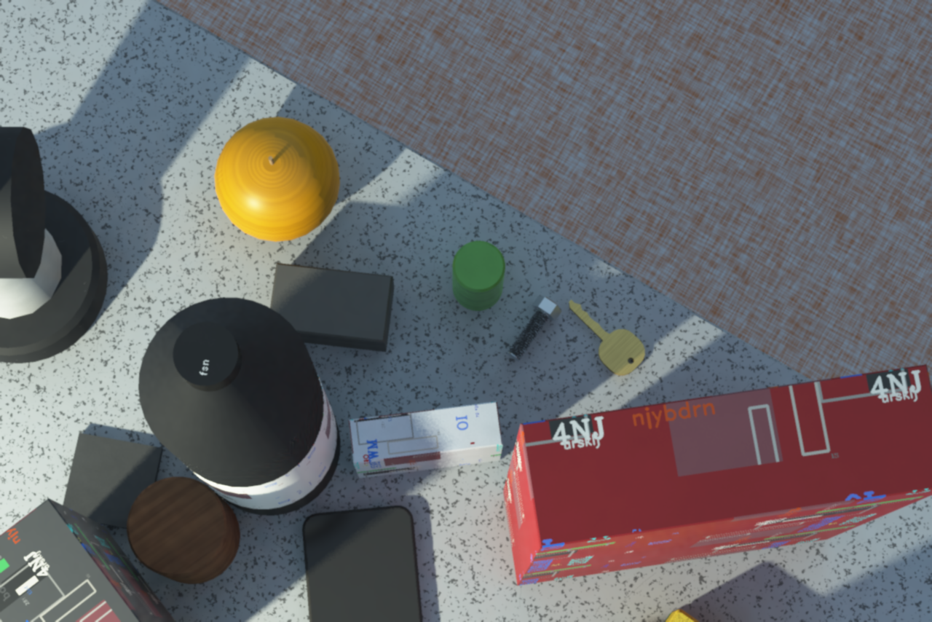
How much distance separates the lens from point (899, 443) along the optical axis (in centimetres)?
85.5

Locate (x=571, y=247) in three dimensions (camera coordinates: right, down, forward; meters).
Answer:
(0.068, -0.041, 1.171)

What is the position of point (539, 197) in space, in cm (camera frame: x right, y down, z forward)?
(8.1, -12.5, 199.2)

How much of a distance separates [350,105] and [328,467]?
971 millimetres

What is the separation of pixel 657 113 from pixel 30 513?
3.860 feet

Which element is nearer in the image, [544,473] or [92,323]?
[544,473]

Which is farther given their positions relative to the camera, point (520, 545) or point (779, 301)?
point (779, 301)

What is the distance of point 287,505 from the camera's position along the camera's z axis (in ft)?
3.600

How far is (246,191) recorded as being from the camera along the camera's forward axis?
3.638 ft

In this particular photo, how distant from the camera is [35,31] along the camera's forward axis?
119.9 cm

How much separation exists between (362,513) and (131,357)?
0.585ft

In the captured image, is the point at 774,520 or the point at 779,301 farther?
the point at 779,301

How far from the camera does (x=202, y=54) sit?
1197mm

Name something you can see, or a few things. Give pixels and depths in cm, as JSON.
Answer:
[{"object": "box", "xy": [716, 473], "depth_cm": 85.1}, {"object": "key", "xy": [614, 344], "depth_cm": 115.5}]

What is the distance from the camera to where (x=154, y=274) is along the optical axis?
1.165 meters

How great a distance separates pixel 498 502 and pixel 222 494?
180 millimetres

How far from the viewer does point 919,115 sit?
6.611 feet

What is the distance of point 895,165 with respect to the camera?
2003mm
